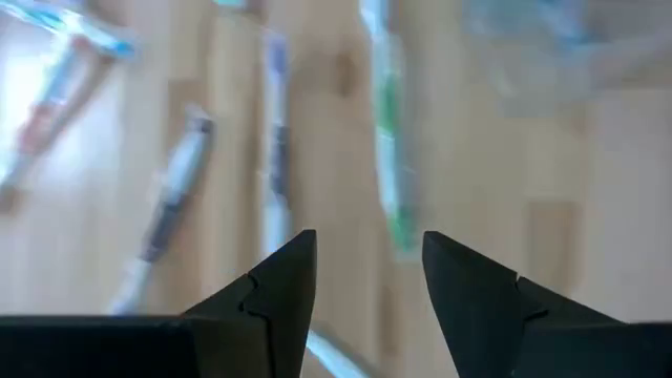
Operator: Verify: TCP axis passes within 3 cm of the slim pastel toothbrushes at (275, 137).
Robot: no
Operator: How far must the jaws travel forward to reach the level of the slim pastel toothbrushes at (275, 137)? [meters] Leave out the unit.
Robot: 0.157
